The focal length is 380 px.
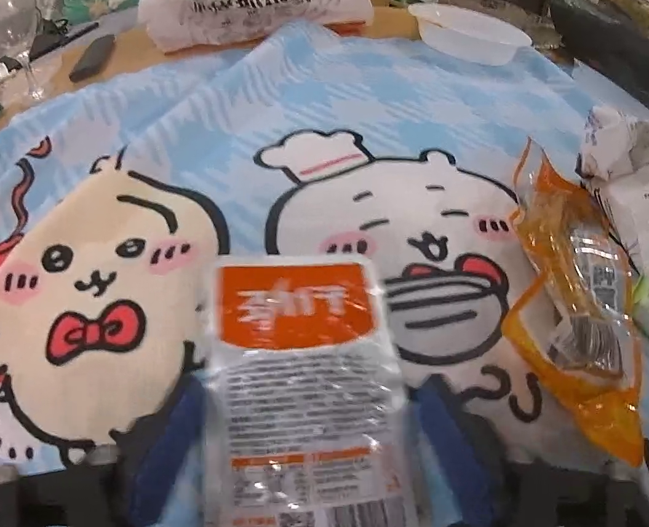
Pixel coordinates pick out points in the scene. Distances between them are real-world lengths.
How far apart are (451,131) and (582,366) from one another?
0.175m

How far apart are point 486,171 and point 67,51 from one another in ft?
1.885

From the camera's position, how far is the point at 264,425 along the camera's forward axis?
109 mm

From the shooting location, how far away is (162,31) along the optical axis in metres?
0.299

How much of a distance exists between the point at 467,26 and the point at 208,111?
0.347 m

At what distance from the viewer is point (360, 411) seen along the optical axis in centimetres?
11.3

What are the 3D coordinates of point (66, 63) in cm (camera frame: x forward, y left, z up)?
(36.0, 33.8, 27.2)

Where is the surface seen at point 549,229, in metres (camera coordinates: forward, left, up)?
(0.155, -0.106, 0.017)

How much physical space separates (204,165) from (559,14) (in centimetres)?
50.4

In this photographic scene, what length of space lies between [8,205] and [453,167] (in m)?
0.278

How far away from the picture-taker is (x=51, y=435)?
0.102 m

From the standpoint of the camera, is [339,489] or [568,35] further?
[568,35]

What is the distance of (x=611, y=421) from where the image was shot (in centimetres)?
9.8

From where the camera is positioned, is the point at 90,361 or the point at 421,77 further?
the point at 421,77

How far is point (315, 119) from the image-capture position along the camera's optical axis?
236 mm

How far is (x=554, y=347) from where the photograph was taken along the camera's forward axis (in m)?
0.125

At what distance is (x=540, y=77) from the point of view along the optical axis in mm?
325

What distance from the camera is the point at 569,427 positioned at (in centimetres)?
11.3

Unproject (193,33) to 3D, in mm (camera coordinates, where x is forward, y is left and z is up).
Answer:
(307, 127, 230)

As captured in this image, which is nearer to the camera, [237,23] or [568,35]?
[237,23]

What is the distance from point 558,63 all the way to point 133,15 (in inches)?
48.41

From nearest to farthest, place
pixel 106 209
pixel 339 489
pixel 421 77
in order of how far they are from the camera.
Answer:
pixel 339 489
pixel 106 209
pixel 421 77

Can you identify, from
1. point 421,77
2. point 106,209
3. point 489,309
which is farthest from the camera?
point 421,77
